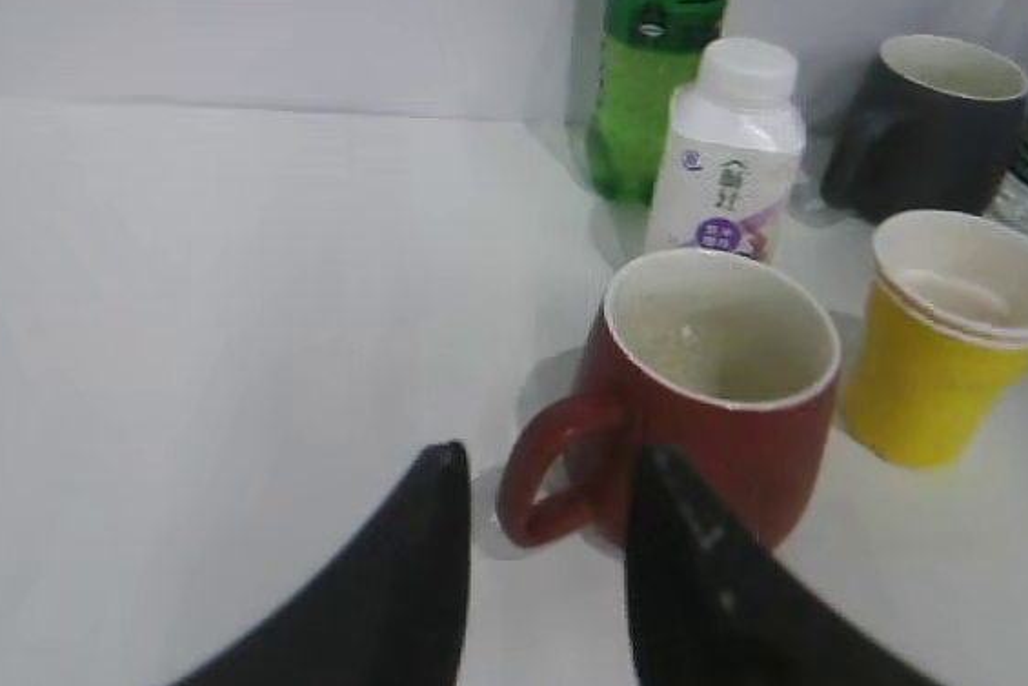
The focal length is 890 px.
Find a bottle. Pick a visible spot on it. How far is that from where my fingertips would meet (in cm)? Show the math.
Where the fingertips would meet: at (542, 504), depth ≈ 12.0 cm
Bottle: at (737, 130), depth ≈ 37.5 cm
Forward = object depth − fingertip depth = 37.5 − 12.0 = 25.5 cm
Right of the fingertips ≈ 8.6 cm
Down from the fingertips ≈ -9.0 cm
Distance = √(forward² + right² + down²) = √(25.5² + 8.6² + (-9.0)²) = 28.4 cm
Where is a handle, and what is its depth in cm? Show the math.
Location: (866, 130)
Edges: (826, 202), (879, 113)
Apparent size = √((879 − 826)² + (202 − 113)²) = 104 px
Real size ≈ 5.3 cm
Depth = focal length × real size ÷ apparent size = 890 × 5.3 ÷ 104 = 45.4 cm
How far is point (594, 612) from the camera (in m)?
0.29
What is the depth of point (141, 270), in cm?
41.9
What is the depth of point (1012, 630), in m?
0.30
